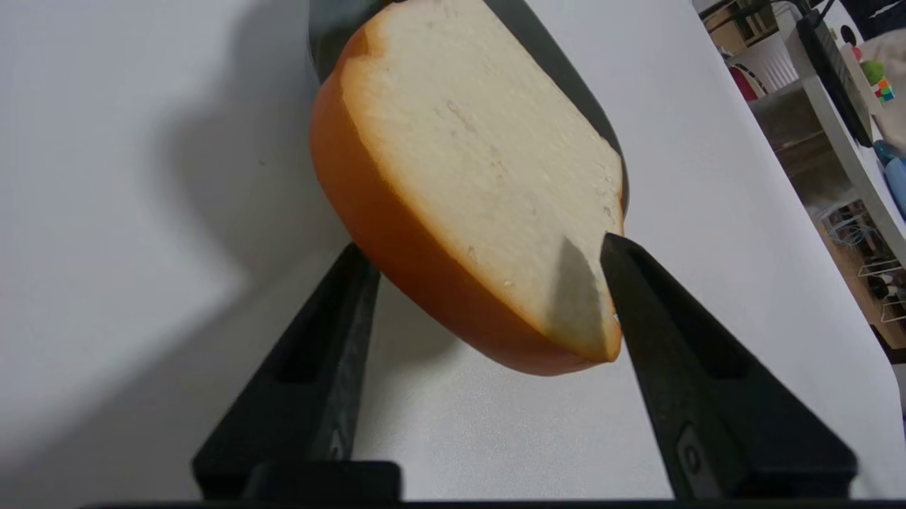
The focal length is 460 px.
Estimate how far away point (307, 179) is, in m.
0.135
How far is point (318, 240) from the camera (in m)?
0.130
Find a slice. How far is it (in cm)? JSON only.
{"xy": [482, 177], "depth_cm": 11.0}
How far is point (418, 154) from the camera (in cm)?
9.7
